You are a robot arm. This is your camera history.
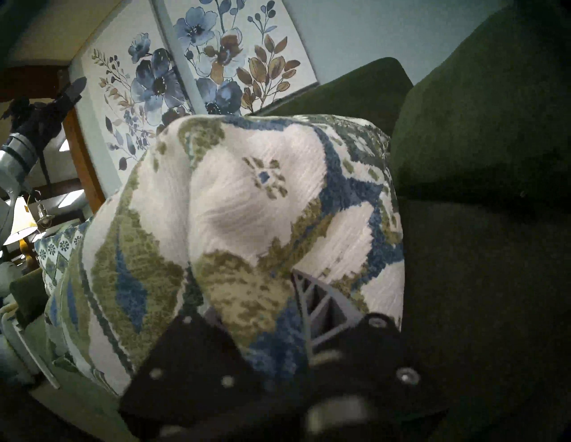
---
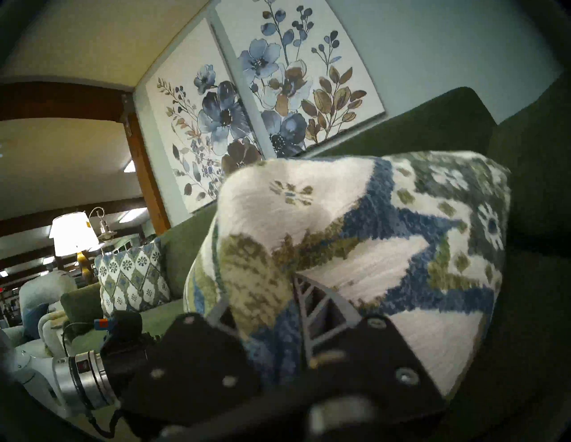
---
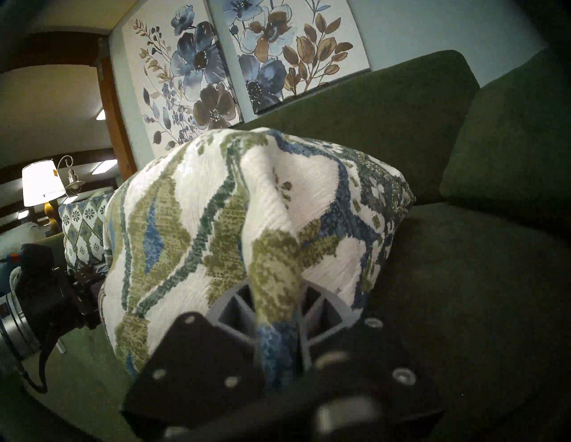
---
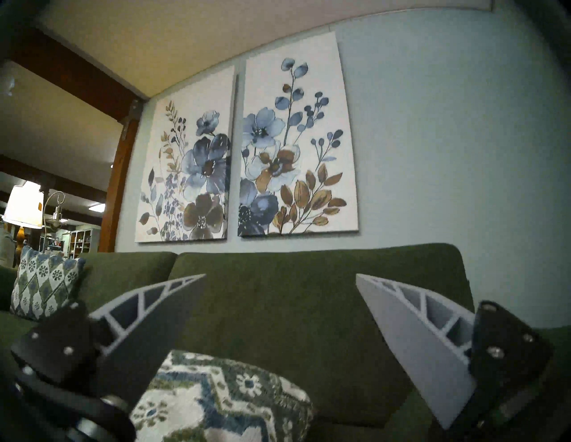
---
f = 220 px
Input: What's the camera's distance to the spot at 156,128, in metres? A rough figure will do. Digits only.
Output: 1.63
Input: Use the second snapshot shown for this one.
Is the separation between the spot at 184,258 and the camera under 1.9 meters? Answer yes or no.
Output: Yes
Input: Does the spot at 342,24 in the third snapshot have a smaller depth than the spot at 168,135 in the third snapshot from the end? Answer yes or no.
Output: Yes
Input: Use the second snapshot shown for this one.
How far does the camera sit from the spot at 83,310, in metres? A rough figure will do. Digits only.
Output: 1.02
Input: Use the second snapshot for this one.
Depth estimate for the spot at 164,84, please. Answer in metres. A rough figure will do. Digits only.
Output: 1.56
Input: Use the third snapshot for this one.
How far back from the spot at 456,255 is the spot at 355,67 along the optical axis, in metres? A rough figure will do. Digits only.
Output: 0.63
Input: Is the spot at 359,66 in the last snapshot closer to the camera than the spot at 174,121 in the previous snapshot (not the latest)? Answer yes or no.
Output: Yes
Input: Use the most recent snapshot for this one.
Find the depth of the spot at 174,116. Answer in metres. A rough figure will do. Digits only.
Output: 1.56
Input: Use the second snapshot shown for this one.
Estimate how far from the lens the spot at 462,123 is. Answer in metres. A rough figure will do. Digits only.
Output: 0.56
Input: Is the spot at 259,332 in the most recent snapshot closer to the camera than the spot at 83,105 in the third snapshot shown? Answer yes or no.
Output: Yes
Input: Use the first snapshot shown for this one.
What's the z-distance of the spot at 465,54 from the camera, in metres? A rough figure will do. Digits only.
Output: 0.23
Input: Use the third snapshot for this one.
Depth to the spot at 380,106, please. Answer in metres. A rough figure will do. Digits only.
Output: 0.59
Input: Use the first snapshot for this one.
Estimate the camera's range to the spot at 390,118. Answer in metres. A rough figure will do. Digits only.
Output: 0.62
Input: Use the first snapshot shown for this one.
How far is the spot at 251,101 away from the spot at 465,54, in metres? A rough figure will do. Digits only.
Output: 1.03
